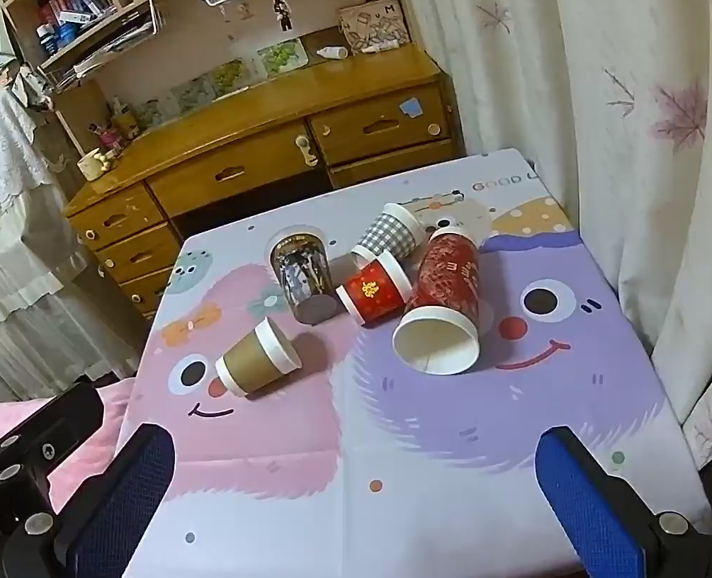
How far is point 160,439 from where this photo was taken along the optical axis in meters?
0.101

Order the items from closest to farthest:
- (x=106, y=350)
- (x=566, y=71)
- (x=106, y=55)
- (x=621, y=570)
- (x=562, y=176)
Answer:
(x=621, y=570), (x=566, y=71), (x=562, y=176), (x=106, y=55), (x=106, y=350)

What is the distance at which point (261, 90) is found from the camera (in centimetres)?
151.3

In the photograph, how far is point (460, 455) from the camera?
416 mm

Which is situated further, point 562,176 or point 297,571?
point 562,176

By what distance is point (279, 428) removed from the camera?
1.651ft

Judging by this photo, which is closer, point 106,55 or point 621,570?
point 621,570

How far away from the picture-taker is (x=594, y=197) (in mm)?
486

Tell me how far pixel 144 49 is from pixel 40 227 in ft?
2.866

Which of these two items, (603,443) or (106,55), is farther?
(106,55)

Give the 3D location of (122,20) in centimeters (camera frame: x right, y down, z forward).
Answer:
(-82.4, -97.2, 117.8)

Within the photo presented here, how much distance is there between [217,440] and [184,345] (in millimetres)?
212

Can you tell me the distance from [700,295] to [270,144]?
3.778ft

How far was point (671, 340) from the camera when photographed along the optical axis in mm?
349

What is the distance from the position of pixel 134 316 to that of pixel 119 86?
1.059 metres

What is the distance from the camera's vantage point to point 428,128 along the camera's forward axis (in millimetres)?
1178

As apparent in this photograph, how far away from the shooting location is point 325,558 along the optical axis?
37.4cm

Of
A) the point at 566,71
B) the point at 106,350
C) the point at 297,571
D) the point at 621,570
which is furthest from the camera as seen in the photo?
the point at 106,350

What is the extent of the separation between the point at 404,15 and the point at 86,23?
120.1 centimetres

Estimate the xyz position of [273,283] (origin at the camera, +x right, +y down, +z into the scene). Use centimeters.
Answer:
(-13.7, -0.9, 71.6)

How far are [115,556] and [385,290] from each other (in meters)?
0.485

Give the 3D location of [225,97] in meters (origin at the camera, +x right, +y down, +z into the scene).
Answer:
(-0.535, -0.798, 1.632)

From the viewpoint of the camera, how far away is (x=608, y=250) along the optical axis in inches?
19.26
